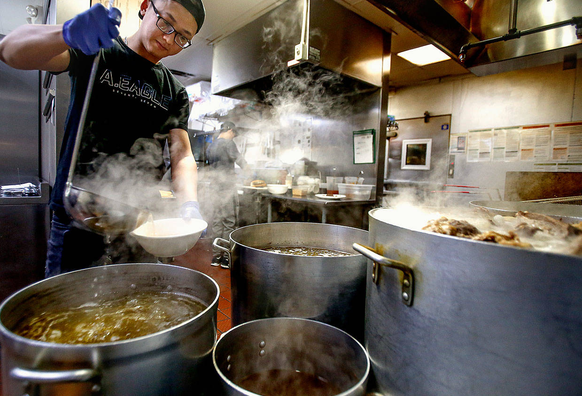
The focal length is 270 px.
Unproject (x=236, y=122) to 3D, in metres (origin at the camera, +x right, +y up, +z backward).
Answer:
(-1.15, 1.61, -5.78)

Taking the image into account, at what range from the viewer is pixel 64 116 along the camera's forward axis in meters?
2.00

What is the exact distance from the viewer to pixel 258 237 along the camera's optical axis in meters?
1.53

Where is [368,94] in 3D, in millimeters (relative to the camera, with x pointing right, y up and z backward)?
(1102, 1469, -3867)

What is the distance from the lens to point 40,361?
502mm

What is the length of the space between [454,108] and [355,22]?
3124mm

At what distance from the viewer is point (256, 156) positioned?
621 centimetres

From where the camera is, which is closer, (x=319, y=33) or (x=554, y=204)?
(x=554, y=204)

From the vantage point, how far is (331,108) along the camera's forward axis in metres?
4.35

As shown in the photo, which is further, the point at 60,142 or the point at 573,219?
the point at 60,142

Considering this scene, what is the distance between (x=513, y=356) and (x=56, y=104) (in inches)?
108

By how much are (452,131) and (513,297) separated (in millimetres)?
5776

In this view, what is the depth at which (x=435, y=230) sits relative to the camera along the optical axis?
807 mm

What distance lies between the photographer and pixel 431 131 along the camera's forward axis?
558cm

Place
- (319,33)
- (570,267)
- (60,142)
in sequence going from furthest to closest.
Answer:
(319,33) → (60,142) → (570,267)

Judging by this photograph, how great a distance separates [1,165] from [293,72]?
3715mm

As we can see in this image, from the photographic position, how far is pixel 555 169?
4.35 meters

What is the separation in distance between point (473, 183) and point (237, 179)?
440cm

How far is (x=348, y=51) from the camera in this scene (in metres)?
3.26

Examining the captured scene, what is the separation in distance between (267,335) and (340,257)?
36cm

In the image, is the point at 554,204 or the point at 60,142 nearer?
the point at 554,204

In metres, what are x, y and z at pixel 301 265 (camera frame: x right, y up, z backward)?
(0.04, -0.24, -0.96)

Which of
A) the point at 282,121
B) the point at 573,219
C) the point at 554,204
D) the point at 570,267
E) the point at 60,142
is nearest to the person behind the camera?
the point at 570,267
